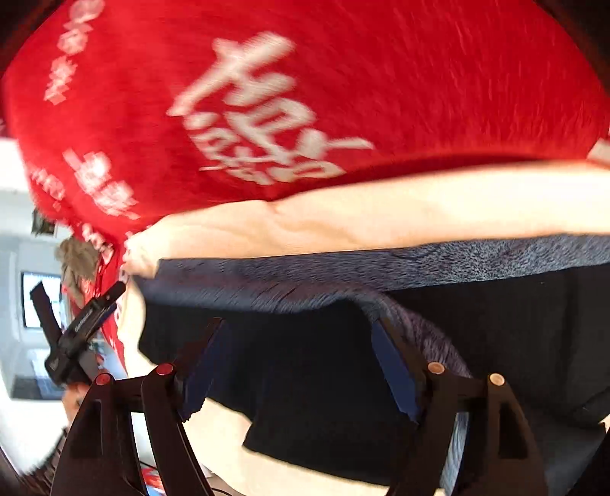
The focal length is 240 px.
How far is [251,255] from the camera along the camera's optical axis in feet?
0.98

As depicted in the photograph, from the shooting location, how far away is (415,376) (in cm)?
6.3

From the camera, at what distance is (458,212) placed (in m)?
0.15

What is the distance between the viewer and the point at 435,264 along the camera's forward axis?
0.16 metres

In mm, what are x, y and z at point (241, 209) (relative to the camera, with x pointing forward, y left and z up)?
(297, 76, 65)

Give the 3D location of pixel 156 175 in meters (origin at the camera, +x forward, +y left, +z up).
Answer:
(0.236, 0.176, 0.102)

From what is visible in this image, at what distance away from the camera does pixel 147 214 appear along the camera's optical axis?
355mm

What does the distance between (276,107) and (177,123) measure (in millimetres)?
96

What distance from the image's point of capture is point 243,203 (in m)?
0.29

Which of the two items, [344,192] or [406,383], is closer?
[406,383]

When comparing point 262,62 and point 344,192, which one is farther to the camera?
point 344,192

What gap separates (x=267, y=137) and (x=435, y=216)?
143mm

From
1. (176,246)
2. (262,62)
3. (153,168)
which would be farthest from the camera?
(176,246)

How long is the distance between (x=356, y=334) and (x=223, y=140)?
195 mm

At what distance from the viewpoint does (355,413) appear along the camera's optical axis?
0.15m

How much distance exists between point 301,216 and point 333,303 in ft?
0.31

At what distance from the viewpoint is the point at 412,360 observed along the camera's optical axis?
0.07m
